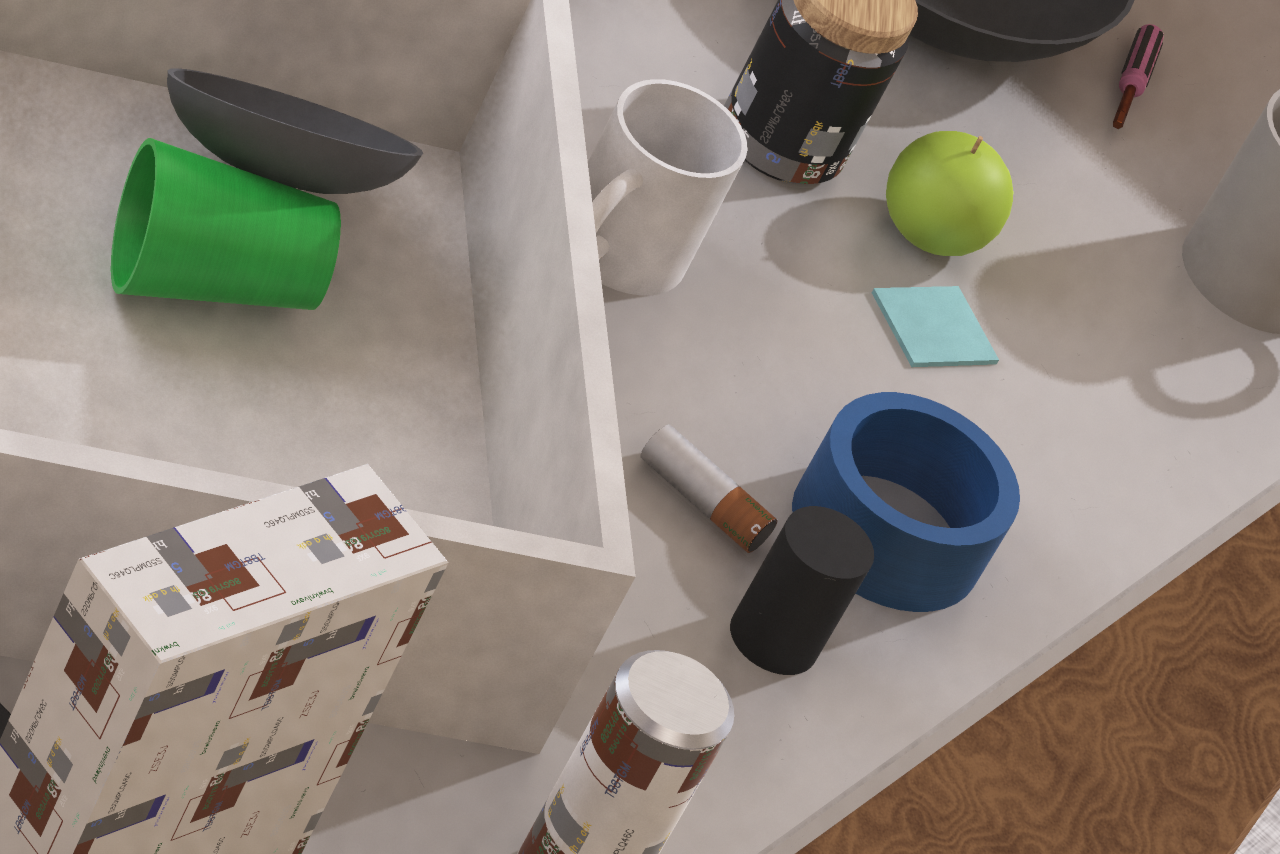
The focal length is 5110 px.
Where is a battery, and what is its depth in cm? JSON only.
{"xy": [708, 488], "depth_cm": 239.7}
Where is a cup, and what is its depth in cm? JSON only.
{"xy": [220, 234], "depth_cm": 232.8}
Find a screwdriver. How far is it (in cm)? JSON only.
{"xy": [1138, 68], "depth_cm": 276.2}
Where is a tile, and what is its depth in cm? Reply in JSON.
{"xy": [935, 326], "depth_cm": 256.5}
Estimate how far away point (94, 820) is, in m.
1.981
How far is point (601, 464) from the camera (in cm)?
222.5
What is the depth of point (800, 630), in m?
2.333
